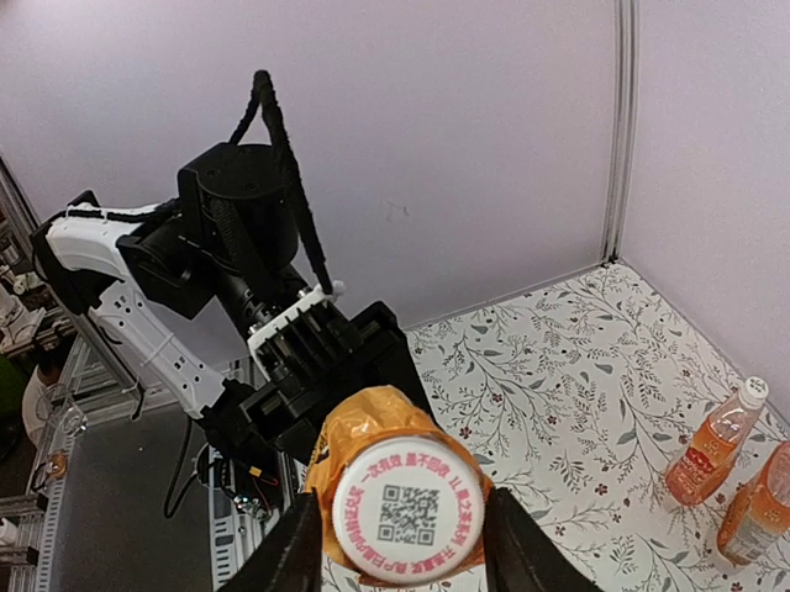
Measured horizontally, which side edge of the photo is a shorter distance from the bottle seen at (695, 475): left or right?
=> right
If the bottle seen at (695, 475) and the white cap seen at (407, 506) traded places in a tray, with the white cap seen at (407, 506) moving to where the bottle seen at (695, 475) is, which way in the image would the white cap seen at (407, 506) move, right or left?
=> right
